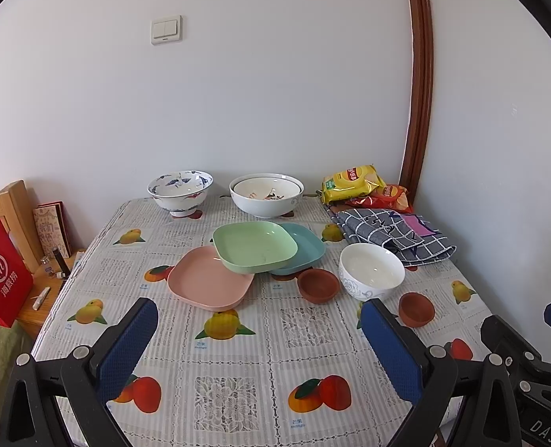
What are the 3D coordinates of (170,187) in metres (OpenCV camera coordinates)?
(-0.305, -0.106, 0.657)

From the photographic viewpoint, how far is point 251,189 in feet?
2.300

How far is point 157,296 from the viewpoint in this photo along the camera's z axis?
37.6 cm

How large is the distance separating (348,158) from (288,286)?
51.9cm

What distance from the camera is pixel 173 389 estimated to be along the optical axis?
0.237 m

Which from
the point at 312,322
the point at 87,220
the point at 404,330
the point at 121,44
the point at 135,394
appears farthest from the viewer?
the point at 87,220

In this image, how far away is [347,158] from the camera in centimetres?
76.1

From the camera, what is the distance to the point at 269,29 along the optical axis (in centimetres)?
52.0

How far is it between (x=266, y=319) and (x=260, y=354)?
0.064 m

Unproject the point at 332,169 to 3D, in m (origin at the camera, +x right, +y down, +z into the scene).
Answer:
(0.187, -0.177, 0.771)

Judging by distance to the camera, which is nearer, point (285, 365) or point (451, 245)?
point (285, 365)

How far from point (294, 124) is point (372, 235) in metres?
0.409

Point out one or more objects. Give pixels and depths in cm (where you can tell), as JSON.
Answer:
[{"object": "wooden chair", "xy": [7, 209]}, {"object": "green plate", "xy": [254, 247], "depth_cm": 45.9}, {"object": "pink plate", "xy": [208, 278], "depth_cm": 41.7}, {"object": "white bowl", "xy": [370, 270], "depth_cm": 42.7}, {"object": "checked cloth", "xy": [394, 233]}, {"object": "teal plate", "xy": [303, 251]}]

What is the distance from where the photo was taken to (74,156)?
583mm

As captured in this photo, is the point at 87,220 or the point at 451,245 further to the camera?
the point at 87,220

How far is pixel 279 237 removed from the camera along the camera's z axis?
0.469 meters

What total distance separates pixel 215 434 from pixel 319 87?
0.808m

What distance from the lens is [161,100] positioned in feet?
1.894
